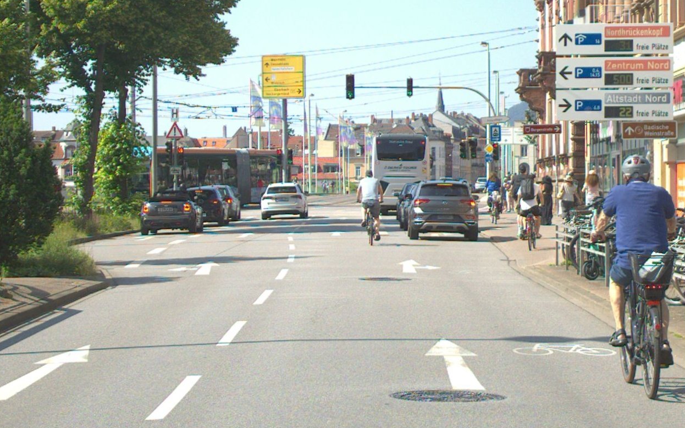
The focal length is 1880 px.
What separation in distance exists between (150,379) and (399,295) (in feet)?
32.4

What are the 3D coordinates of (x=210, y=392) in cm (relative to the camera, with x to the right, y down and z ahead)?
(-101, 135, 1441)

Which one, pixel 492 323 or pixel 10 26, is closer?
pixel 492 323

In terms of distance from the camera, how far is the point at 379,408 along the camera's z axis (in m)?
13.1

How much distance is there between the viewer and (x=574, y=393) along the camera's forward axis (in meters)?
14.1

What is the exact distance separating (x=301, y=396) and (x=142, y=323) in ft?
26.3

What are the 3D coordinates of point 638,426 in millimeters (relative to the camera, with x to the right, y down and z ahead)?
(1915, 1369, 12141)

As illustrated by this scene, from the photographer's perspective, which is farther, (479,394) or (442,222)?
(442,222)

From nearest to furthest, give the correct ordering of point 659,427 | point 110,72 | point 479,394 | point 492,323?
point 659,427 < point 479,394 < point 492,323 < point 110,72

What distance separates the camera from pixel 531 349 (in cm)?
1761

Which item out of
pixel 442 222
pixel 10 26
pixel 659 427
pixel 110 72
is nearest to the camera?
pixel 659 427

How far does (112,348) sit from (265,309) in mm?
4621

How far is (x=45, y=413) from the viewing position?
13.5 metres

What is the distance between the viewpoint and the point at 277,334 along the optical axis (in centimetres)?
1967

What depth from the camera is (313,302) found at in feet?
78.6

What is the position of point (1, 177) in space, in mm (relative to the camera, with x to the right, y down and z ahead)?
(-5425, -571, 30172)

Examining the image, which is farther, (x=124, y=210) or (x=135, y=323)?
(x=124, y=210)

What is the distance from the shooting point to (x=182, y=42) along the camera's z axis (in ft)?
187

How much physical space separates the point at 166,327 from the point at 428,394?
7.35 metres

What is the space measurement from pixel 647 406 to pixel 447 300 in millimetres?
10988

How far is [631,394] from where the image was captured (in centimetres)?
1399

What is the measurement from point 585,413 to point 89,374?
5078 millimetres

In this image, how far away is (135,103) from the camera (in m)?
69.2
